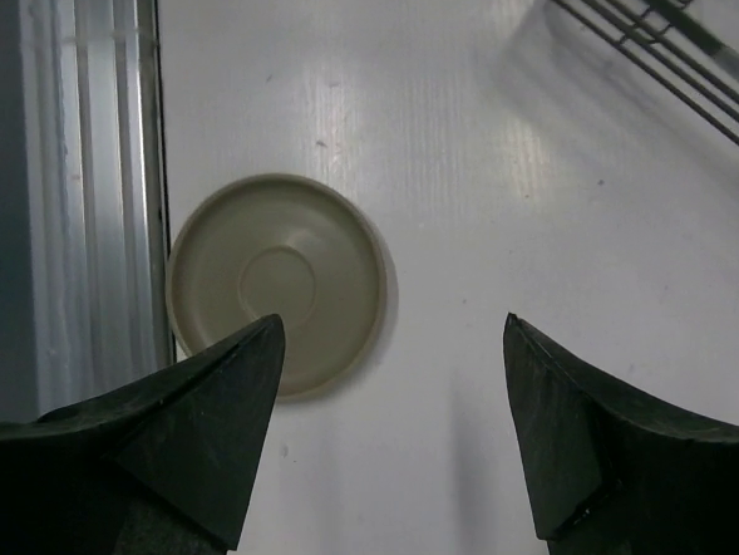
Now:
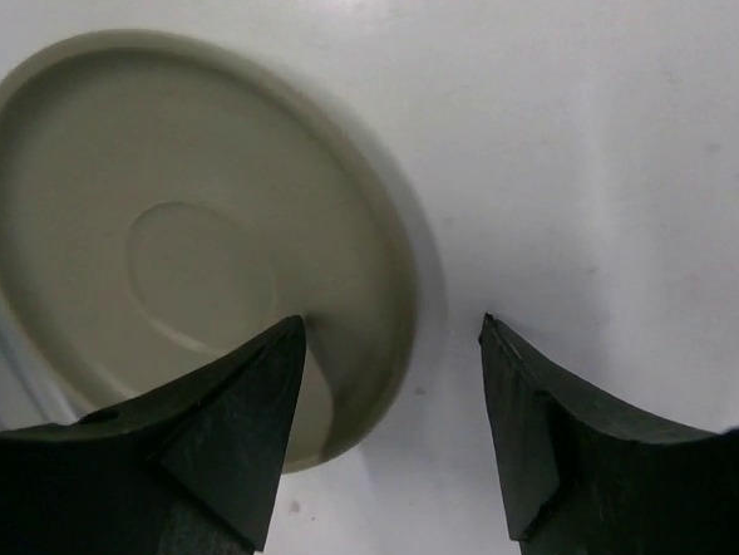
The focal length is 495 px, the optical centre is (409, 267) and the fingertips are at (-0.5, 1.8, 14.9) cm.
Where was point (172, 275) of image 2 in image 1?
[264, 283]
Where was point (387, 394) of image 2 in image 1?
[357, 361]
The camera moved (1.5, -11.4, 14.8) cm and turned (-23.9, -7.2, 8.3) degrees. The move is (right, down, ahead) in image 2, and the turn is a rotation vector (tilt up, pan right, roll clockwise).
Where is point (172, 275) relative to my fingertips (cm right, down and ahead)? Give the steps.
Same point in image 1: (264, 283)
Lens distortion: small
Corrected for the turn = (264, 283) rotated by (23.9, 7.2, -8.3) degrees = (311, 88)
Shift in y = 88 − 275 = -187 px
Pixels from centre = 88 − 267 = -179 px
Depth = (focal length × move down − pixels from centre × move ahead) / shift = (495 × (-11.4) − (-179) × 14.8) / (-187) = (-5643 − (-2649.2)) / (-187) = -2993.8 / (-187) = 16.0 cm
Right of the camera = (x − centre x) × depth / focal length = (172 − 409) × 16.0 / 495 = -7.7 cm
Down from the camera = (y − centre y) × depth / focal length = (275 − 267) × 16.0 / 495 = 0.3 cm
Offset = (right, down, depth) − fingertips = (-7.7, 0.3, 16.0) − (-0.5, 1.8, 14.9) = (-7.2, -1.5, 1.1) cm
Between the fingers? no
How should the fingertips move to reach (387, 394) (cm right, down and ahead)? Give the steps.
Same point in image 1: (357, 361)
Lens distortion: small
Corrected for the turn = (357, 361) rotated by (23.9, 7.2, -8.3) degrees = (419, 154)
Shift in y = 154 − 394 = -240 px
Pixels from centre = 154 − 267 = -113 px
Depth = (focal length × move down − pixels from centre × move ahead) / shift = (495 × (-11.4) − (-113) × 14.8) / (-240) = (-5643 − (-1672.4)) / (-240) = -3970.6 / (-240) = 16.5 cm
Right of the camera = (x − centre x) × depth / focal length = (387 − 409) × 16.5 / 495 = -0.7 cm
Down from the camera = (y − centre y) × depth / focal length = (394 − 267) × 16.5 / 495 = 4.2 cm
Offset = (right, down, depth) − fingertips = (-0.7, 4.2, 16.5) − (-0.5, 1.8, 14.9) = (-0.2, 2.4, 1.6) cm
Between the fingers? no
